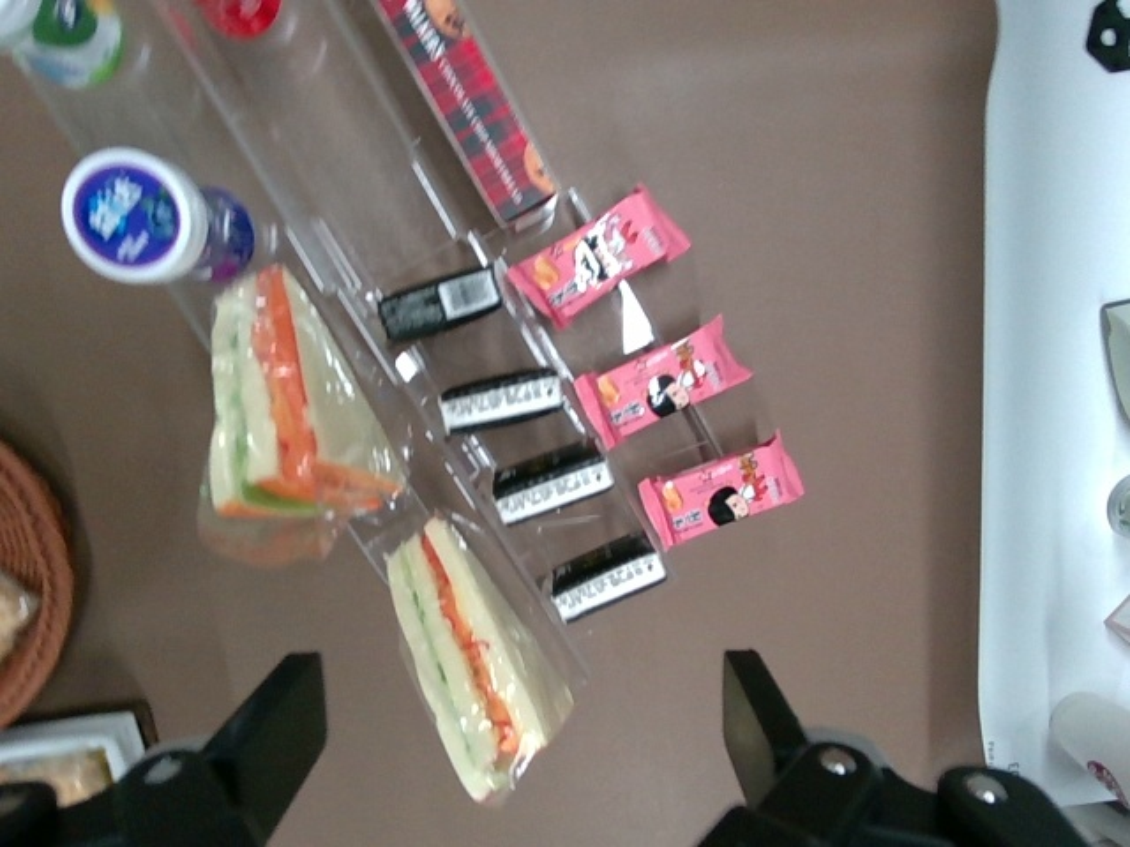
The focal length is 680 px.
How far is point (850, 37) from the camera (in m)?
0.53
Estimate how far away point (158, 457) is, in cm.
53.3
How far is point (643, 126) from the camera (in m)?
0.53
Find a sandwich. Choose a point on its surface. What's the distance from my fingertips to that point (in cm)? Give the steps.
Where the fingertips would meet: pixel (530, 658), depth ≈ 15.5 cm
Sandwich: pixel (500, 701), depth ≈ 33.7 cm
Ahead = object depth - fingertip depth = 33.7 - 15.5 = 18.2 cm
Right of the fingertips ≈ -2.6 cm
Down from the fingertips ≈ 8.4 cm
Straight-line distance = √(ahead² + right² + down²) = √(18.2² + (-2.6)² + 8.4²) = 20.2 cm
